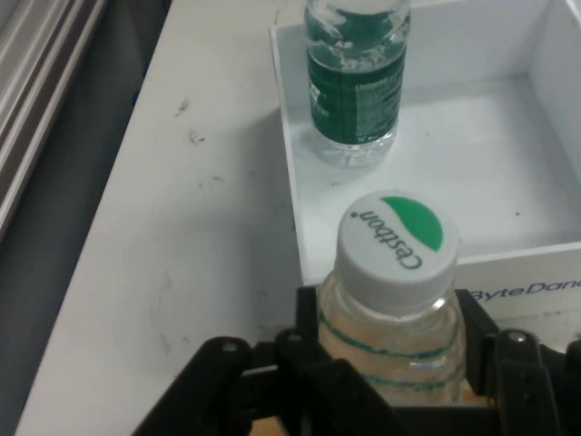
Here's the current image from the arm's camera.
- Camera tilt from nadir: 33°
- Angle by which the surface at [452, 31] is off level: 89°
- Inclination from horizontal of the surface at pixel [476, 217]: 0°
